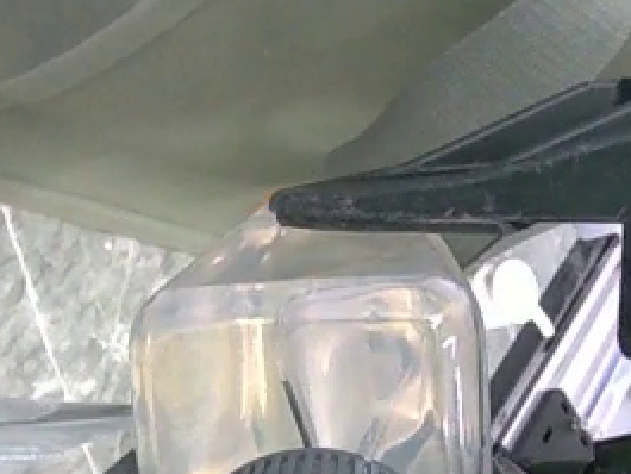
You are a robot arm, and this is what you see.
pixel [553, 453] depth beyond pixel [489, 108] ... 39.0 centimeters
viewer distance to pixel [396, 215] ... 15.9 centimeters
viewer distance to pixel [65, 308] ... 45.7 centimeters
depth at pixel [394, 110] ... 31.3 centimeters
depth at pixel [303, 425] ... 11.6 centimeters
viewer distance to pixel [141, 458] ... 12.0 centimeters
